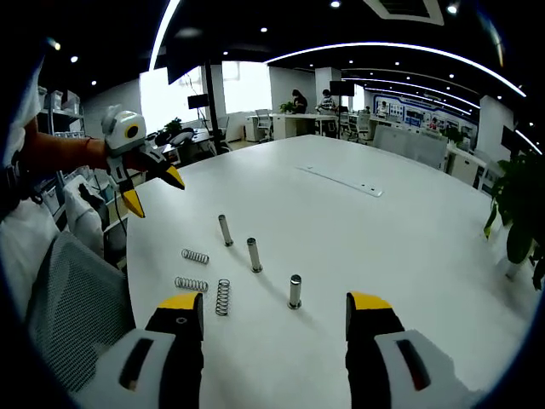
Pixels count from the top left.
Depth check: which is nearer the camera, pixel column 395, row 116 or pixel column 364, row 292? pixel column 364, row 292
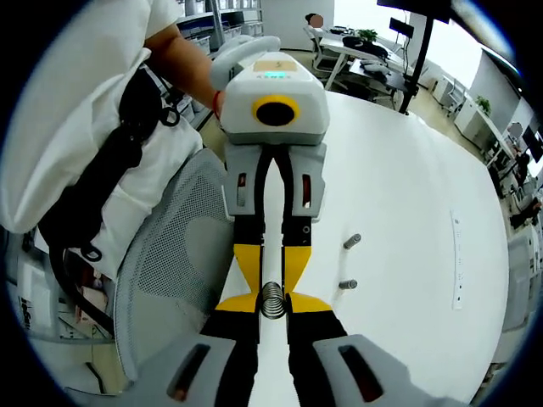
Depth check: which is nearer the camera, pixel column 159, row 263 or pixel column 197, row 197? pixel column 159, row 263
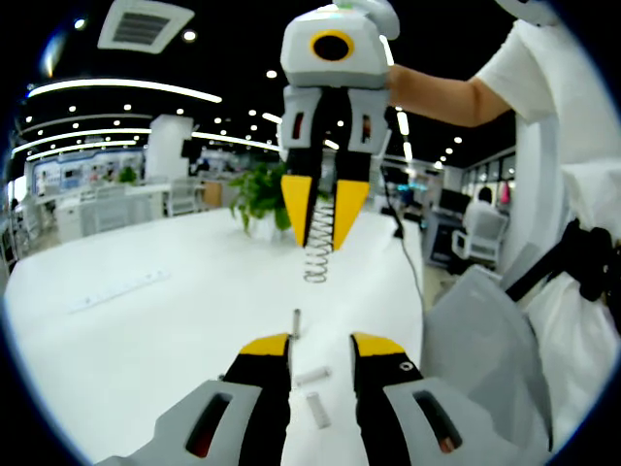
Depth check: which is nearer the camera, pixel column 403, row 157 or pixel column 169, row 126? pixel column 169, row 126
